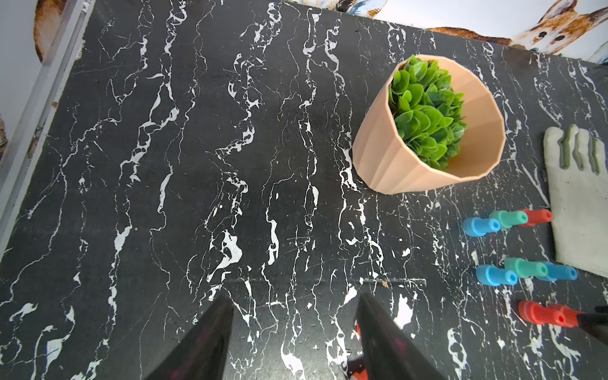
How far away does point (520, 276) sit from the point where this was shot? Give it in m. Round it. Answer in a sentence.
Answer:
From where the picture was taken, point (520, 276) is about 0.30 metres away.
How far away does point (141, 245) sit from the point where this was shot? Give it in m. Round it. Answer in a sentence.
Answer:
From where the picture was taken, point (141, 245) is about 0.24 metres away.
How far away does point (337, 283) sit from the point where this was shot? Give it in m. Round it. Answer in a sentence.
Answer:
From where the picture was taken, point (337, 283) is about 0.27 metres away.
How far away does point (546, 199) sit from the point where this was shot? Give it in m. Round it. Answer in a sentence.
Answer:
From where the picture was taken, point (546, 199) is about 0.36 metres away.
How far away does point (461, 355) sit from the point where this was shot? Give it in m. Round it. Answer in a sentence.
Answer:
From where the picture was taken, point (461, 355) is about 0.27 metres away.
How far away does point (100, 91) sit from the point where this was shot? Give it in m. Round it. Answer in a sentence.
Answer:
From where the picture was taken, point (100, 91) is about 0.28 metres away.
